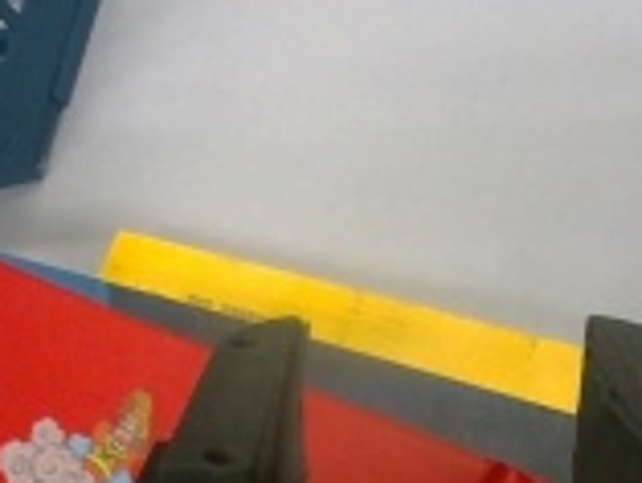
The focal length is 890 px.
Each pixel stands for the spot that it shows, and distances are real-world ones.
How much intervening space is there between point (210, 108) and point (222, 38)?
0.024 metres

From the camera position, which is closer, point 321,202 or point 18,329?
point 18,329

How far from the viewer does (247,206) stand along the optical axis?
224 mm

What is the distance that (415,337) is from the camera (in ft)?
0.542

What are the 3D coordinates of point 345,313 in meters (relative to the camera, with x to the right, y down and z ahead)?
(0.005, 0.014, 0.175)

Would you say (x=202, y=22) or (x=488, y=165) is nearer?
(x=488, y=165)

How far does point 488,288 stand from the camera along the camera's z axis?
0.598 feet

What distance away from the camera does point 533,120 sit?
19.7 cm

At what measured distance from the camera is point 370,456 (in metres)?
0.124

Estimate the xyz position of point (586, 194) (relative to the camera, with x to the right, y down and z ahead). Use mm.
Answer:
(55, -9, 182)

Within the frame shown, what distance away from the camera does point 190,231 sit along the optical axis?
0.752 ft

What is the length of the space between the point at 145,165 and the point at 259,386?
17.2 centimetres

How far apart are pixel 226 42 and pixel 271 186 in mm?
55

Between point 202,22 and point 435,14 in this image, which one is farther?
point 202,22

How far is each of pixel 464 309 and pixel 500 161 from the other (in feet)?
0.116

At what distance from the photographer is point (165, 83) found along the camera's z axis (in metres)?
0.261

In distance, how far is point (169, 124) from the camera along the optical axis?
0.251 metres

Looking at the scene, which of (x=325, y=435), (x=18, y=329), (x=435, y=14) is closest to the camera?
(x=325, y=435)

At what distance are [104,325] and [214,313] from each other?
2.0 centimetres

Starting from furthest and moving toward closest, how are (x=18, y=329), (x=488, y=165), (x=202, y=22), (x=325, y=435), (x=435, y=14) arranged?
(x=202, y=22), (x=435, y=14), (x=488, y=165), (x=18, y=329), (x=325, y=435)

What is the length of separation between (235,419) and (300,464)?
0.013m

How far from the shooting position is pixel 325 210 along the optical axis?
8.33 inches

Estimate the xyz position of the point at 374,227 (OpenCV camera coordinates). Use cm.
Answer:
(1.2, -0.3, 20.3)
